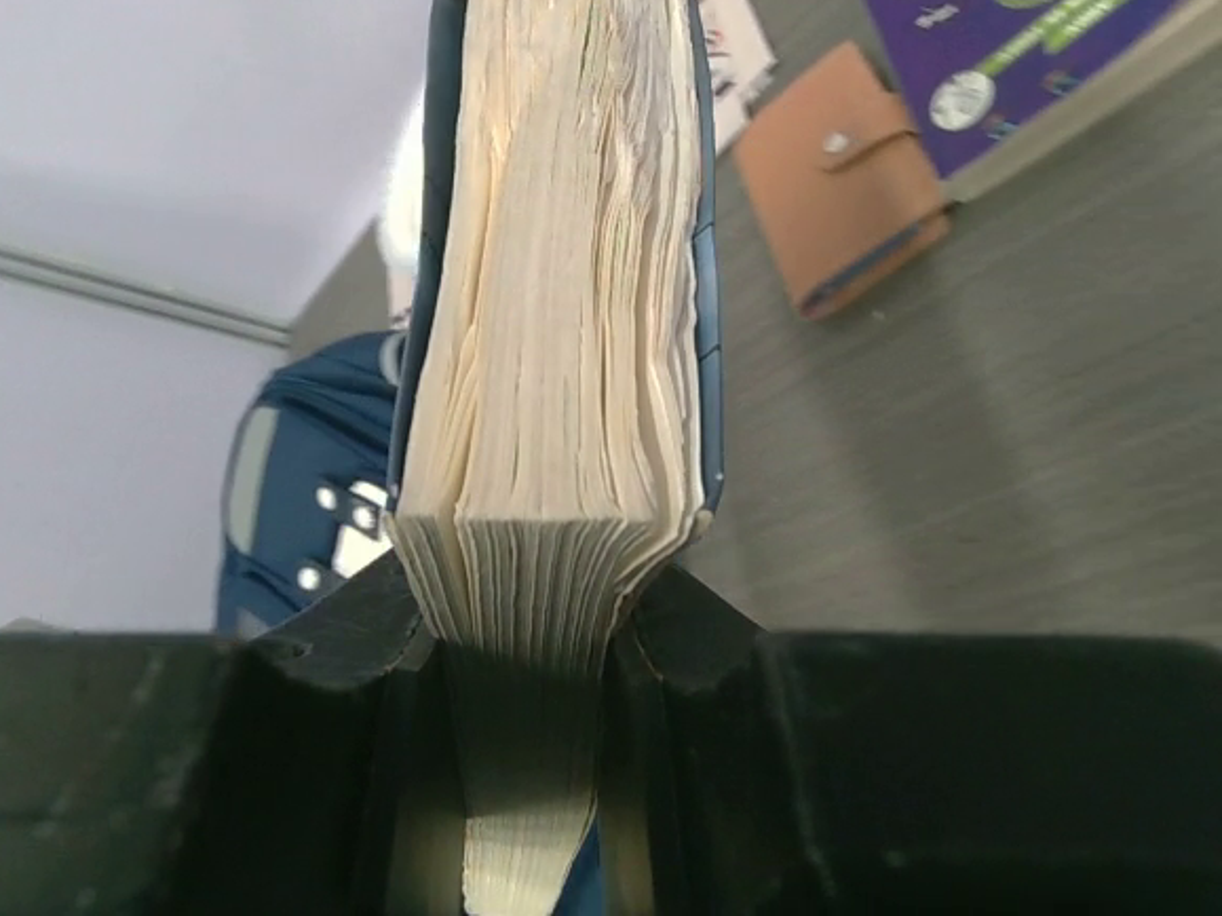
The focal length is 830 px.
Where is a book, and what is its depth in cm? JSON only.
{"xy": [549, 488], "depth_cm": 8.2}
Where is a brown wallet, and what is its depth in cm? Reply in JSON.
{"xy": [834, 165], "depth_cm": 35.4}
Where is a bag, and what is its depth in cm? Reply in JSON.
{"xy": [304, 492], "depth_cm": 54.4}
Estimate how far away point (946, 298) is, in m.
0.32
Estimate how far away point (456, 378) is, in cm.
8.7
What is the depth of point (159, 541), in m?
0.88
